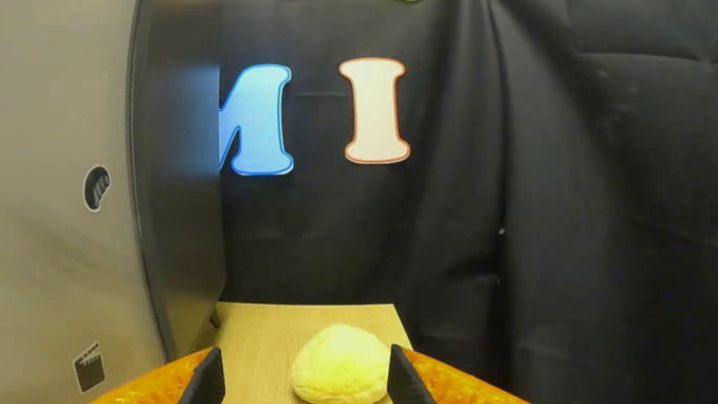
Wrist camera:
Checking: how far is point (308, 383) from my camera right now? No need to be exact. 38 centimeters
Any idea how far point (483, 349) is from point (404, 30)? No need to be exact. 90 centimeters
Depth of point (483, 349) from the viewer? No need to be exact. 73 centimeters
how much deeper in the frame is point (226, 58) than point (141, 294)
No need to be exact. 35 centimeters
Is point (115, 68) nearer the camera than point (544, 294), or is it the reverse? point (115, 68)
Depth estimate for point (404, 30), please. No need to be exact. 71 centimeters
